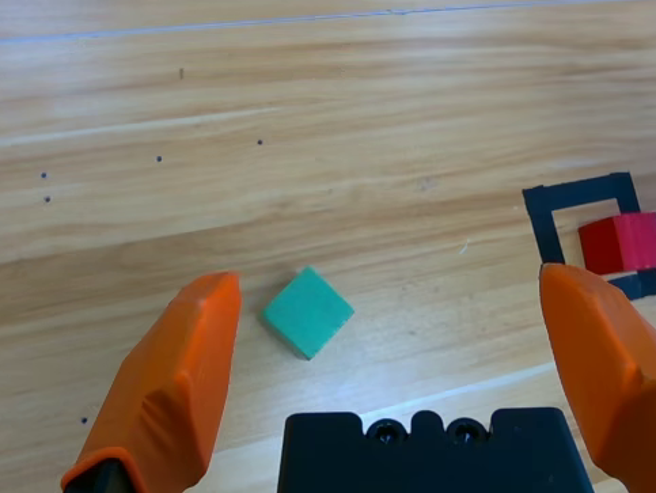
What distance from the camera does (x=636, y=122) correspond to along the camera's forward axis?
1.424 feet

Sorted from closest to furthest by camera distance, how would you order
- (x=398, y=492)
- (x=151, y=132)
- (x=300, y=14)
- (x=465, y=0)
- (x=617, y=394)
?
(x=398, y=492) → (x=617, y=394) → (x=151, y=132) → (x=300, y=14) → (x=465, y=0)

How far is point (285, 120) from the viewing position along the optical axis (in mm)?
378

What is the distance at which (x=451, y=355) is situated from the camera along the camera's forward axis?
367 mm

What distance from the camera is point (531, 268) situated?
1.284 ft

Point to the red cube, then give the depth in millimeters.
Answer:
(622, 243), 366 millimeters

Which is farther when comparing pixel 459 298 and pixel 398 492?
pixel 459 298

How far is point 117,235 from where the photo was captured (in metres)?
0.343

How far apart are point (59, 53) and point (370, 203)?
0.227 metres

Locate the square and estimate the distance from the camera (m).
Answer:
[548, 223], 0.401 m

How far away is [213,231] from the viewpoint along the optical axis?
1.162 feet

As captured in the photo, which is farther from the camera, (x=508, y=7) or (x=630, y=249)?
(x=508, y=7)

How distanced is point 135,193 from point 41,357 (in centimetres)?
11.3

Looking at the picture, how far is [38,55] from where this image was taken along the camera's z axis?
1.166 feet

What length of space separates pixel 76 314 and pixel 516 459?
0.314 m

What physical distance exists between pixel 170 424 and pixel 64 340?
0.264m

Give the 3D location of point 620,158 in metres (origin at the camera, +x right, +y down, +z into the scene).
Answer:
(0.239, -0.073, 0.425)

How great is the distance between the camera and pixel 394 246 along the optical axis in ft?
1.230

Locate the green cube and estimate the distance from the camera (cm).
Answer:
(308, 313), 31.4 cm

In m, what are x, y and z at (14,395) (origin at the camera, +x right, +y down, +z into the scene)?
(-0.181, 0.087, 0.315)
